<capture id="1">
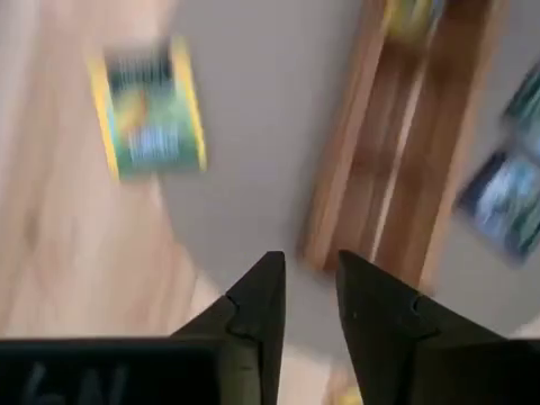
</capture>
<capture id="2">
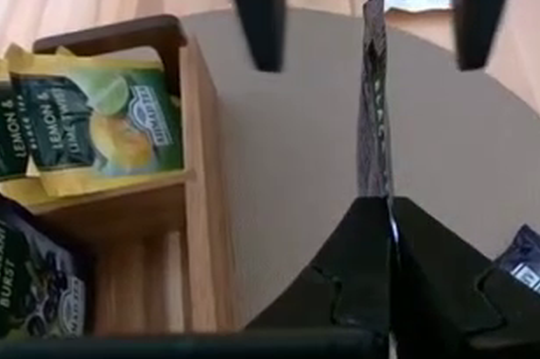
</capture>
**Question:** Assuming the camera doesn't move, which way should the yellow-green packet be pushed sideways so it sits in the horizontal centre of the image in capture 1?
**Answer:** Right

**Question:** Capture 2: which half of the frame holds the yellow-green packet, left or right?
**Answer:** Left

